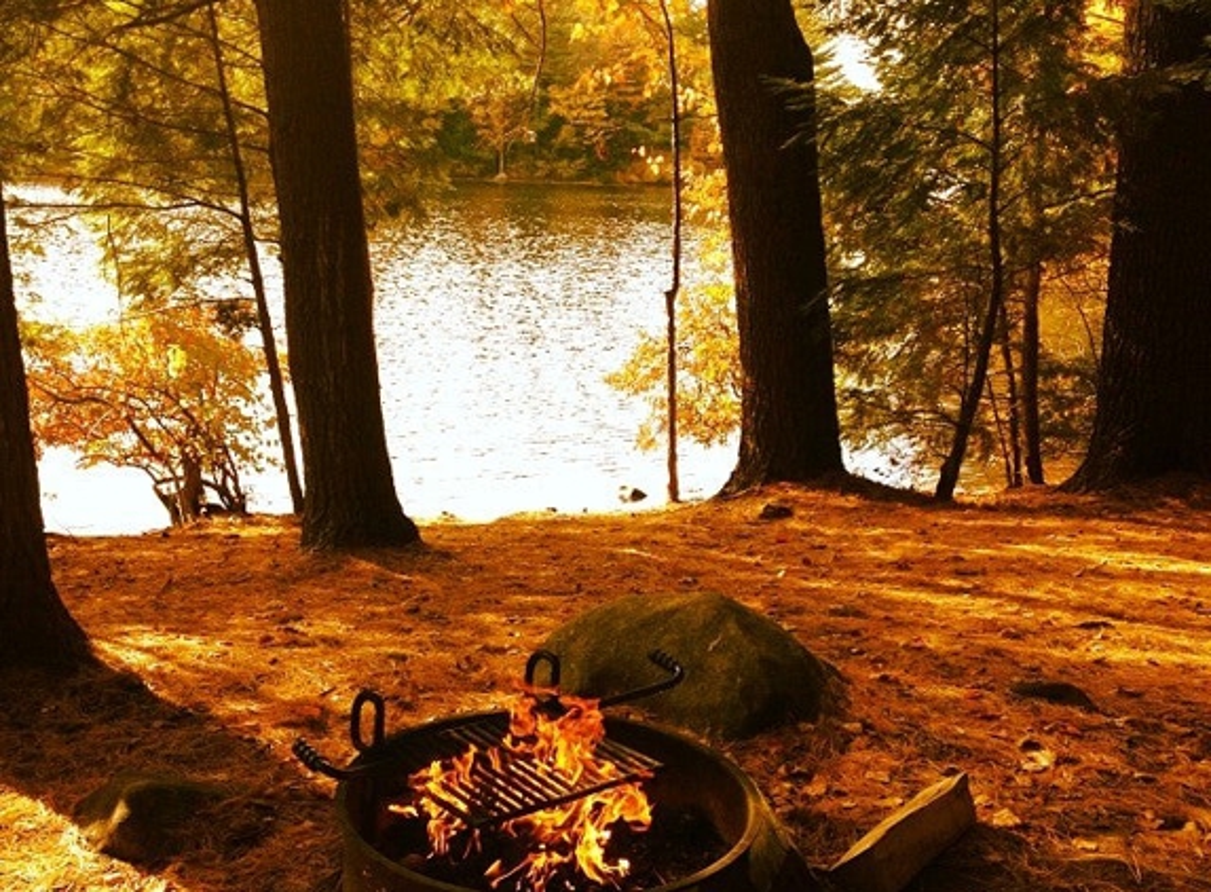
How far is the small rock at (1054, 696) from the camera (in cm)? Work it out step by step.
Endpoints: (1010, 688), (1097, 705)
True size ≈ 33.9 cm
Apparent size = √((1097 - 1010)² + (705 - 688)²) = 89 px
Focal length ≈ 1030 px
Depth = focal length × true size / apparent size = 1030 × 33.9 / 89 = 392.3 cm
